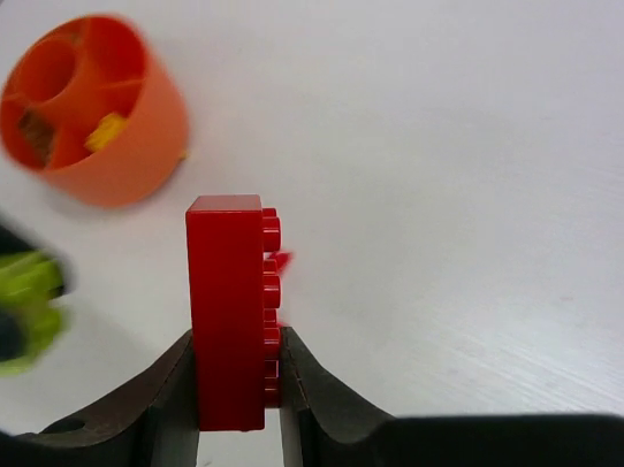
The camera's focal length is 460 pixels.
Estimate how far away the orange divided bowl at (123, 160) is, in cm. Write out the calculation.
Actual size ~ 15.2 cm
Opposite edges: (28, 49), (163, 183)
Size in pixels = sqrt((163 - 28)**2 + (183 - 49)**2) = 190 px
Distance from the camera = focal length * actual size / size in pixels = 460 * 15.2 / 190 = 36.8 cm
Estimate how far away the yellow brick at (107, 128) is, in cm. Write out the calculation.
Actual size ~ 3.6 cm
Opposite edges: (88, 149), (120, 116)
Size in pixels = sqrt((120 - 88)**2 + (149 - 116)**2) = 46 px
Distance from the camera = focal length * actual size / size in pixels = 460 * 3.6 / 46 = 36.0 cm
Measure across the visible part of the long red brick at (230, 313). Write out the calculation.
Actual size ~ 2.4 cm
Opposite edges: (191, 313), (274, 313)
Size in pixels = 274 - 191 = 83 px
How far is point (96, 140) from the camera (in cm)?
35.6
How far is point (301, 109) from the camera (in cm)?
40.5
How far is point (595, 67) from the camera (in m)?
0.34
